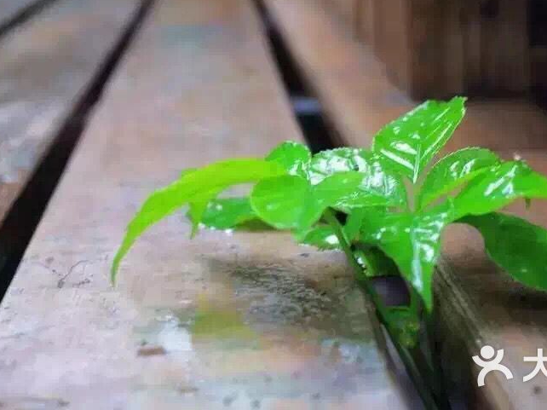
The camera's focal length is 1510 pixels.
Q: How far off is the young plant located at column 383, row 205 from whoever took this picture?
A: 17.0 inches
